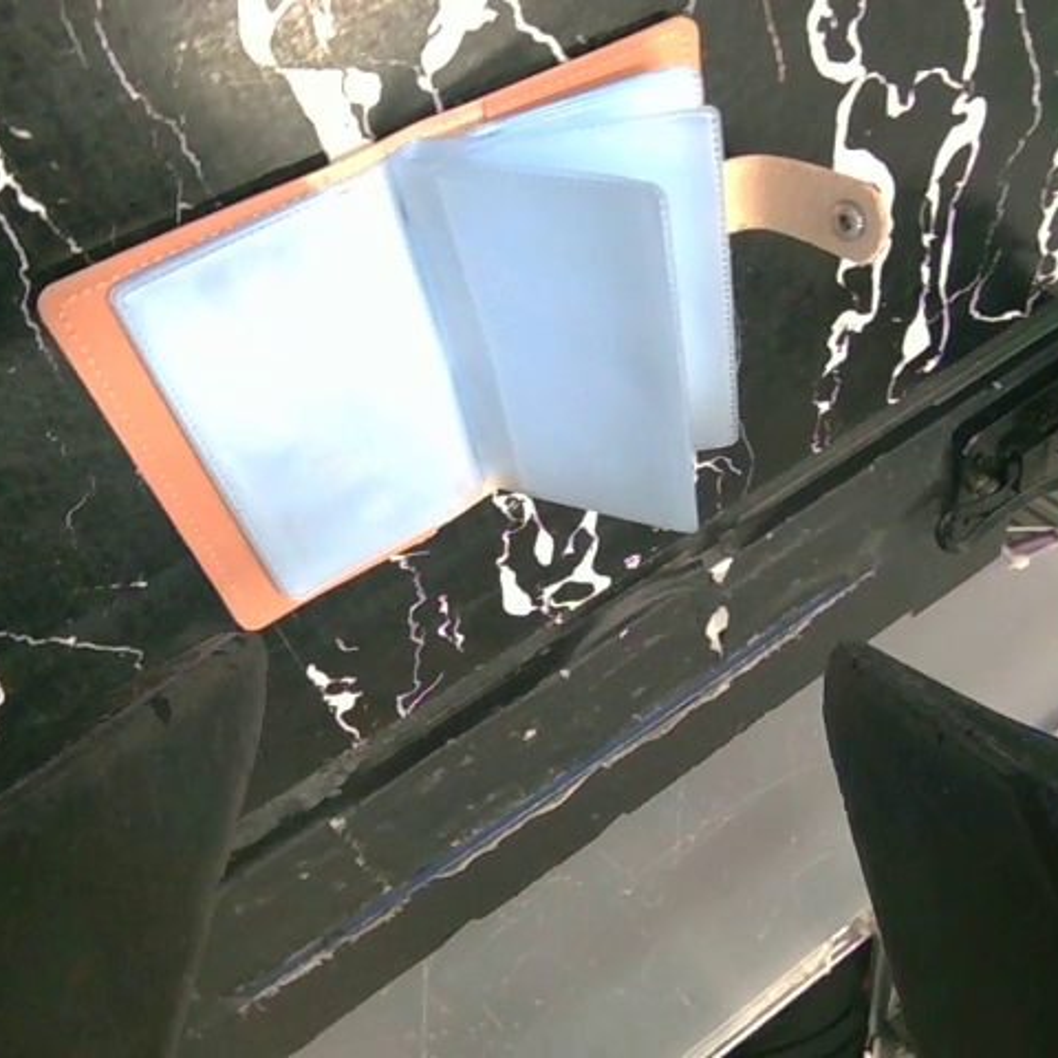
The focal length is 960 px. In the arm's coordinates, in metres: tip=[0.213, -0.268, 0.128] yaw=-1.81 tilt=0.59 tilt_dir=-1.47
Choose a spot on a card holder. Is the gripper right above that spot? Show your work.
Card holder: at (300, 422)
Spot straight below the gripper: (304, 378)
Offset right in the image ≈ -0.002 m
Offset up in the image ≈ -0.011 m
Image right, in the arm's axes = (cos(yaw), sin(yaw)) = (cos(-1.81), sin(-1.81)) = (-0.237, -0.972)
Image up, in the arm's axes = (-sin(yaw), cos(yaw)) = (0.972, -0.237)
Move = offset right × image right + offset up × image up = -0.002 × (-0.237, -0.972) + (-0.011) × (0.972, -0.237) = (-0.010, 0.005) m
Target = tip + move = (0.213, -0.268) + (-0.010, 0.005) = (0.203, -0.263) m
Length of the move = √((-0.010)² + 0.005²) = 0.011 m
Lined up (within 0.02 m)? 0.011 < 0.02, so yes
